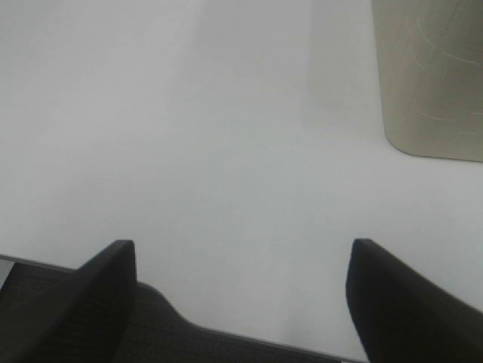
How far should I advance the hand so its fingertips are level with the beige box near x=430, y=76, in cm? ~20.9 cm.
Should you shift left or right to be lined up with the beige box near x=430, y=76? Right.
